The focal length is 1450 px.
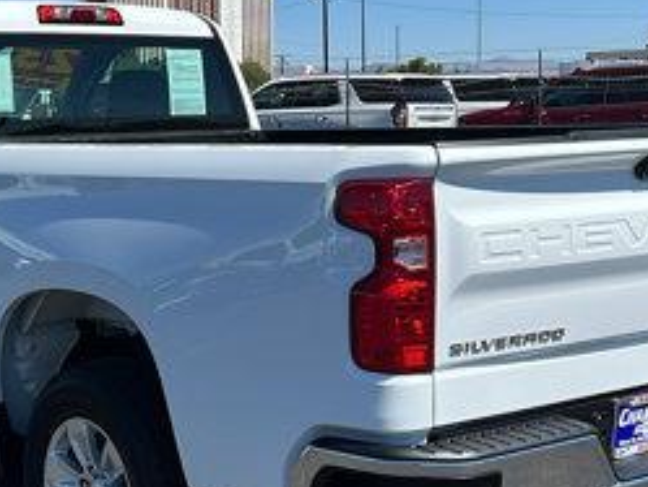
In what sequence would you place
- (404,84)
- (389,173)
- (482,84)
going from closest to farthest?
(389,173)
(404,84)
(482,84)

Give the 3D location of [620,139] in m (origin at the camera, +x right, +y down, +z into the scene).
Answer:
(0.78, -0.28, 3.96)

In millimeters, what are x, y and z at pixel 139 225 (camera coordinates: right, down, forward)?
(-527, -52, 4105)

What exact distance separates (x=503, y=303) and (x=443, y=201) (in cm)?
34

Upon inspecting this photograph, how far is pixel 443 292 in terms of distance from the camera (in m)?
3.53

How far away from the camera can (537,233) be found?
3.72m

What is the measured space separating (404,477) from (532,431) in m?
0.43

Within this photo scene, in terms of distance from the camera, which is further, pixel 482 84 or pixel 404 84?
pixel 482 84

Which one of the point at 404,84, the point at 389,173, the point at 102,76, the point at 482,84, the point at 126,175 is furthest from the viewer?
the point at 482,84

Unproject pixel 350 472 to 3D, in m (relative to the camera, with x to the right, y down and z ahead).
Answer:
(0.06, 0.57, 3.62)

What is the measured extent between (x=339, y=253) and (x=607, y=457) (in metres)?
0.93

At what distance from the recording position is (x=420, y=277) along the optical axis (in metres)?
3.50

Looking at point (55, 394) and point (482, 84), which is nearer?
point (55, 394)

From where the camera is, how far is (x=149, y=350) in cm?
416

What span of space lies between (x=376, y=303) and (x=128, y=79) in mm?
2957

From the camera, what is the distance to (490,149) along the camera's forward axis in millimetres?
3552

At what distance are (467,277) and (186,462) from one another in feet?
3.24

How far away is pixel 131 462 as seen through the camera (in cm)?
414

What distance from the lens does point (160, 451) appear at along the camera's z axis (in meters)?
4.12

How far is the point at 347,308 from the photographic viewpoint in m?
3.53

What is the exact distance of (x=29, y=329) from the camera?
4768 millimetres

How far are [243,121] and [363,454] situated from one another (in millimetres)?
3244
